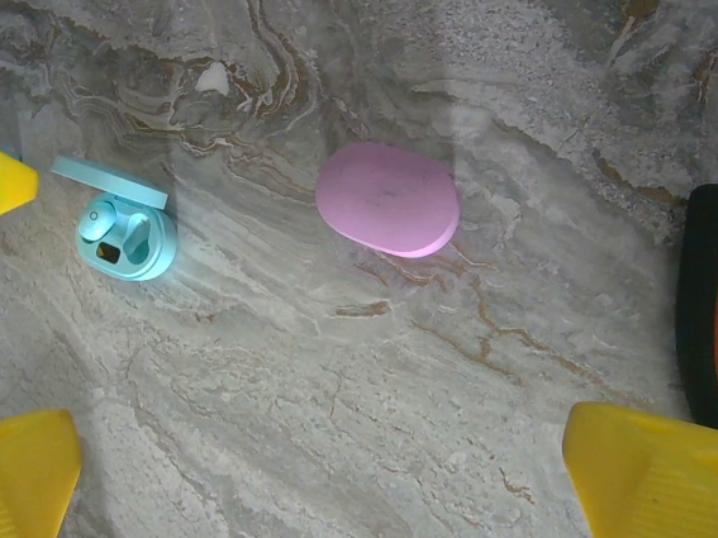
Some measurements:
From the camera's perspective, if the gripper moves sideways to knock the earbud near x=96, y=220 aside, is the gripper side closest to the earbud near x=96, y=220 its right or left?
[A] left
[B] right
A
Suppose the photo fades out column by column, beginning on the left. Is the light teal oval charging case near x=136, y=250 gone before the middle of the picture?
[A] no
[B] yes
B
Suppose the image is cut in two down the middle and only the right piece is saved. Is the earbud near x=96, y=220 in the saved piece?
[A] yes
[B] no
B
